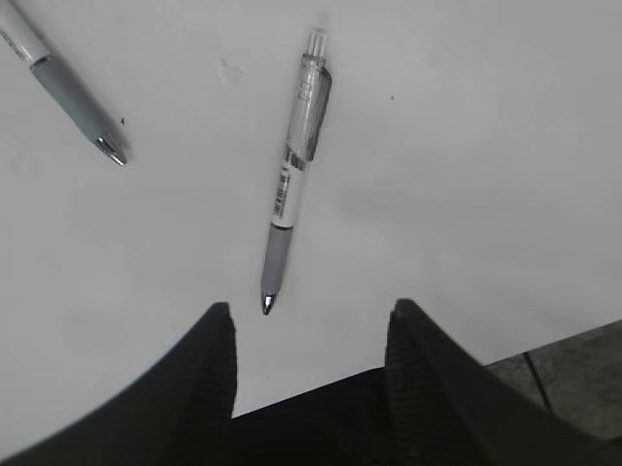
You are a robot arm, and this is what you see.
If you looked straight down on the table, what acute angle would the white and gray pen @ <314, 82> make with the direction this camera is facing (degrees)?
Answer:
13 deg
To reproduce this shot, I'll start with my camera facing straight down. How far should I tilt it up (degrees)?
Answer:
25 deg
